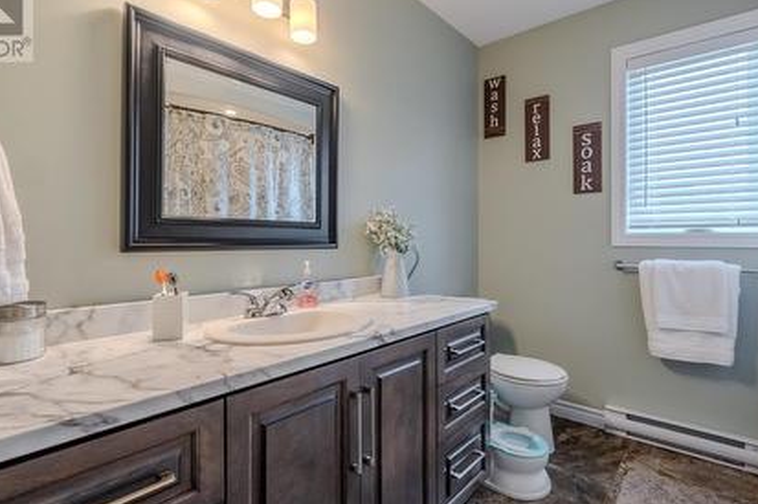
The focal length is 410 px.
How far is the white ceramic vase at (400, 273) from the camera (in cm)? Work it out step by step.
Endpoints: (396, 249), (396, 298)
Physical span ≈ 22.5 cm
Span in the image = 298 - 249 = 49 px
Depth = focal length × physical span / span in the image = 410 × 22.5 / 49 = 188.3 cm
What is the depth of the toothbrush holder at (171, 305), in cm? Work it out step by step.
Endpoints: (169, 270), (167, 341)
Physical span ≈ 18.8 cm
Span in the image = √((169 - 167)² + (341 - 270)²) = 71 px
Depth = focal length × physical span / span in the image = 410 × 18.8 / 71 = 108.6 cm
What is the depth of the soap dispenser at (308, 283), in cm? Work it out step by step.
Endpoints: (307, 259), (307, 308)
Physical span ≈ 18.8 cm
Span in the image = 308 - 259 = 49 px
Depth = focal length × physical span / span in the image = 410 × 18.8 / 49 = 157.3 cm
